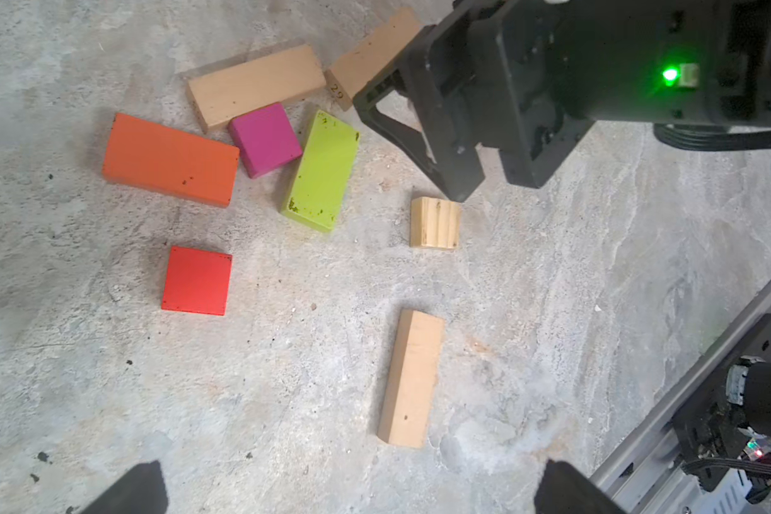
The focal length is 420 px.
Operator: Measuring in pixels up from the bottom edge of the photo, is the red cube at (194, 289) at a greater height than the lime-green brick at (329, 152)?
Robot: no
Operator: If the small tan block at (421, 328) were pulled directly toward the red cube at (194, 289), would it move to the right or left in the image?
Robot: left
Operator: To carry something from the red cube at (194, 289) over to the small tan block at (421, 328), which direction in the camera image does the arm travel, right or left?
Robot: right
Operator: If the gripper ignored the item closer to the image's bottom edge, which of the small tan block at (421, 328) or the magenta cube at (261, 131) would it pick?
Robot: the magenta cube
